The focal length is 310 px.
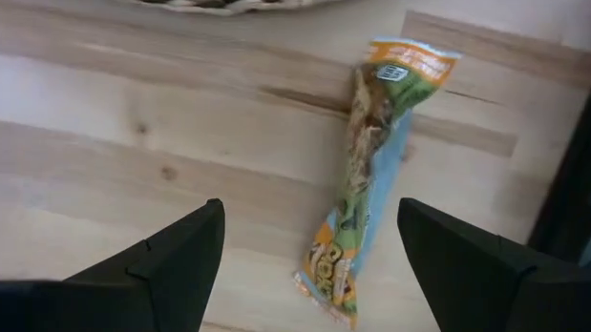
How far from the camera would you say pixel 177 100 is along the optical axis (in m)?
0.146

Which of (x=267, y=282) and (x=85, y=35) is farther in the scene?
(x=267, y=282)

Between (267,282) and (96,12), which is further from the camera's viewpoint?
(267,282)

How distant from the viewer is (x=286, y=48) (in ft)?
0.457

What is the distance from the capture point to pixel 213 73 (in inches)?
5.60

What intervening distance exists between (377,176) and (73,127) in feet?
0.493

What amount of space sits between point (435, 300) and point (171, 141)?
0.420ft

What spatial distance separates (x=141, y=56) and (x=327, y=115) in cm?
9.0

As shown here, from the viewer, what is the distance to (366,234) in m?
0.162

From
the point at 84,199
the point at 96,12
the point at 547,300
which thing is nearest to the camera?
the point at 547,300

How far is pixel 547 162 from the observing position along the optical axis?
0.152 metres

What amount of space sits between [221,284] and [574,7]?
21.3cm

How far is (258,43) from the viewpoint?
13.9cm

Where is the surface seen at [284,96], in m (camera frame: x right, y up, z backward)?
(-0.005, 0.032, -0.145)

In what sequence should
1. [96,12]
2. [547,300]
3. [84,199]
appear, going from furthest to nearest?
[84,199]
[96,12]
[547,300]

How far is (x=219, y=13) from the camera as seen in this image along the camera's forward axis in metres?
0.132

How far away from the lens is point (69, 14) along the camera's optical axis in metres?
0.136

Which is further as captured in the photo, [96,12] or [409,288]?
[409,288]

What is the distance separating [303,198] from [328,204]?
0.013 metres

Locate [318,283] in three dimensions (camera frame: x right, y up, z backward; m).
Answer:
(0.011, -0.057, -0.151)

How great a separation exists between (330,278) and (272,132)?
0.074 m

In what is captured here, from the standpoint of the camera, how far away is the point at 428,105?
0.478 ft

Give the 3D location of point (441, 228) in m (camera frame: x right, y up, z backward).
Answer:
(0.039, -0.016, -0.083)
